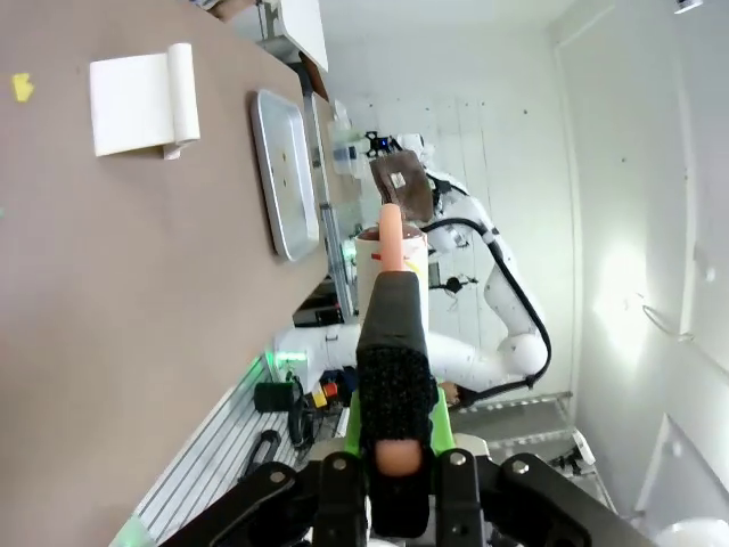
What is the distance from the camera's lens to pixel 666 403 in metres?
2.07

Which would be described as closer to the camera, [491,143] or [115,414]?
[115,414]

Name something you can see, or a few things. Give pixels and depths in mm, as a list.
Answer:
- lint roller (393, 343): 104 mm

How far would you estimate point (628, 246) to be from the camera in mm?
2579

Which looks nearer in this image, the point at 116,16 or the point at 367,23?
the point at 116,16

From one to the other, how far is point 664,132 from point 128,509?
2722 mm

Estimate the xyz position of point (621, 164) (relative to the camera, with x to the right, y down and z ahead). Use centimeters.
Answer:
(184.1, -82.6, 249.1)

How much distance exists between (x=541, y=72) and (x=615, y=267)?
1.93m

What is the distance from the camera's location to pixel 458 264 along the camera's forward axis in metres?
3.83

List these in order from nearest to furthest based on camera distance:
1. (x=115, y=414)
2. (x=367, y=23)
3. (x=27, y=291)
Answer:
(x=27, y=291) < (x=115, y=414) < (x=367, y=23)

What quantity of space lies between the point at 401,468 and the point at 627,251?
3.16 metres

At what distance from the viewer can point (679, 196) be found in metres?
1.82

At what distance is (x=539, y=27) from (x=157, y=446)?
4.19 meters

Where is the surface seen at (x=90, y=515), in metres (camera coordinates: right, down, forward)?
(-0.239, 0.206, 0.262)

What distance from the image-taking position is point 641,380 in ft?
8.02

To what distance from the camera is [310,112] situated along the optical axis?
202.6cm

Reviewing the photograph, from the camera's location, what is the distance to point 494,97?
11.352ft

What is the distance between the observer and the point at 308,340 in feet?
3.54
